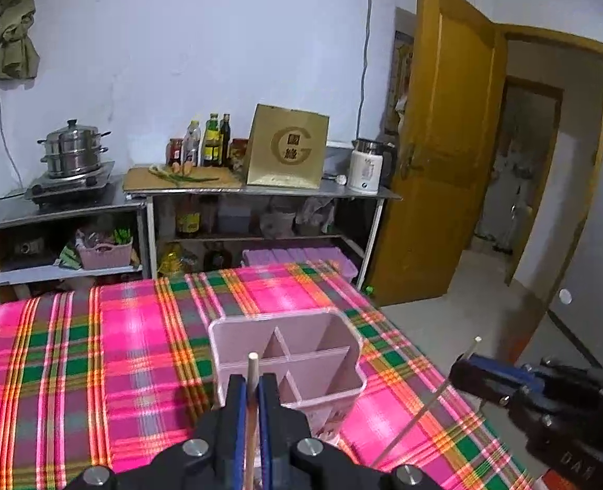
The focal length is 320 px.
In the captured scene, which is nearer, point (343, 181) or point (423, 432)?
point (423, 432)

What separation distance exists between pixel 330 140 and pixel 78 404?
5.551 ft

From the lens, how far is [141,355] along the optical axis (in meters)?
0.406

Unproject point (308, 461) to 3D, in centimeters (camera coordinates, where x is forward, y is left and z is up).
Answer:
(6.7, -0.4, -5.3)

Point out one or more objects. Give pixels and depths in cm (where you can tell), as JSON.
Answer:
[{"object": "steamer pot", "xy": [75, 150], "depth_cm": 96.1}, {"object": "plaid tablecloth", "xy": [72, 386], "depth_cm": 32.1}, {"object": "wooden chopstick", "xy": [252, 412]}, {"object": "table stand metal shelves", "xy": [182, 197]}, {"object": "kettle", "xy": [367, 166], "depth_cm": 135.5}, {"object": "cardboard bag", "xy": [289, 147], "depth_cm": 119.2}]

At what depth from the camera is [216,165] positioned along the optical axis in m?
1.485

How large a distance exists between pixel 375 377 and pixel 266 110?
39.22 inches

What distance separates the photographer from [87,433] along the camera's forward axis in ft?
0.876

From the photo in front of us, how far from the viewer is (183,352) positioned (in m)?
0.431

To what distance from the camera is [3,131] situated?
0.968 metres

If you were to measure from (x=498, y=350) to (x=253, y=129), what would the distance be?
1.904 meters

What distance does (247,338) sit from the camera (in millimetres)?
325

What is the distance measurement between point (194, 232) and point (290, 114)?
0.737 metres

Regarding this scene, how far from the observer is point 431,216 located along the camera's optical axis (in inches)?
69.49

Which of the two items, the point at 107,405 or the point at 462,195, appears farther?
the point at 462,195

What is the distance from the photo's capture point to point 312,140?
1.209m

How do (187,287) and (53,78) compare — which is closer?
(187,287)

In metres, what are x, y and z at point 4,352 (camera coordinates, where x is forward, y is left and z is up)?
(0.324, 0.465, -0.150)
